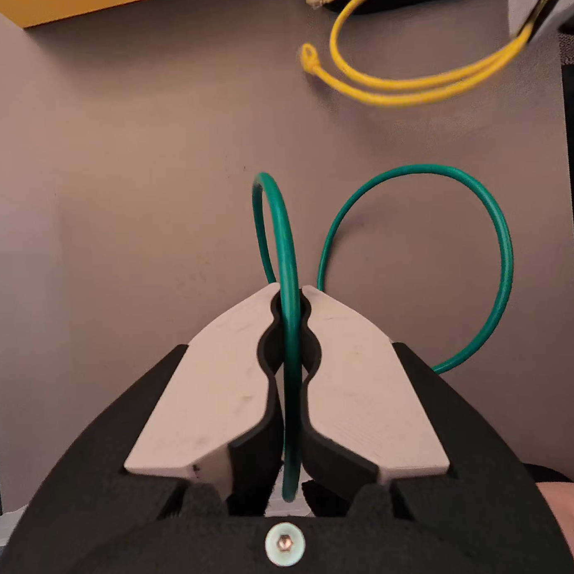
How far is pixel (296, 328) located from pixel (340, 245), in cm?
Approx. 21.5 cm.

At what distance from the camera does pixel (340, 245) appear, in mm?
Approx. 313 mm.

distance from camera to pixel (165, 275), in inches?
Approx. 13.1 in.

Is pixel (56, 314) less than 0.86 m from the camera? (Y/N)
Y.

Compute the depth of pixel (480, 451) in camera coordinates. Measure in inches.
Approx. 2.5 in.

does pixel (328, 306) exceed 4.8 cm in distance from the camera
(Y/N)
Y.

